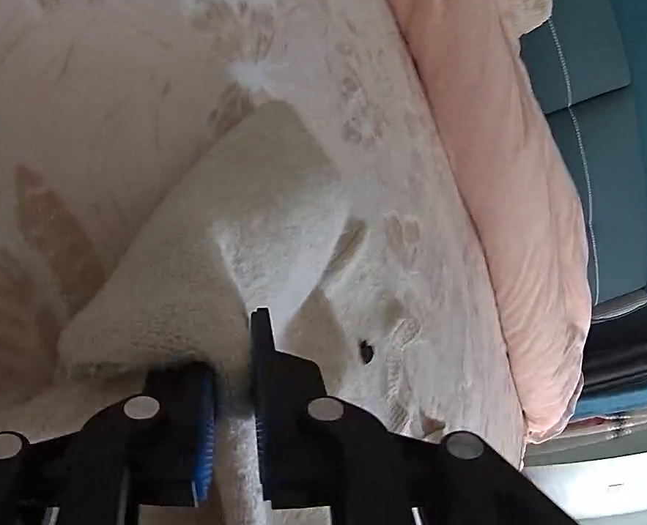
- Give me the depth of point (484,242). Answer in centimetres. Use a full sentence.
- The range from the camera to point (484,242) is 82.8 cm.
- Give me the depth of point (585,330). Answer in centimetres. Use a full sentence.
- The range from the camera to point (585,330) is 136.7 cm.
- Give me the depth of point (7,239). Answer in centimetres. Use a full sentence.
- The range from the camera to point (7,239) is 11.3 cm.
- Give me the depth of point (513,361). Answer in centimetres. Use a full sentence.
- The range from the camera to point (513,361) is 110.0 cm.
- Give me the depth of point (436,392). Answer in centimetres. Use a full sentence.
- The range from the camera to point (436,392) is 48.5 cm.
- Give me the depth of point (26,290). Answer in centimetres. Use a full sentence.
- The range from the camera to point (26,290) is 11.8 cm.
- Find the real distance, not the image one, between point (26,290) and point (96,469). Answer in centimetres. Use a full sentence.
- The Euclidean distance from point (26,290) to point (96,469) measures 8.4 cm.
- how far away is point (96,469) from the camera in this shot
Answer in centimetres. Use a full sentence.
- From where the picture was taken, point (96,469) is about 6.1 cm away.
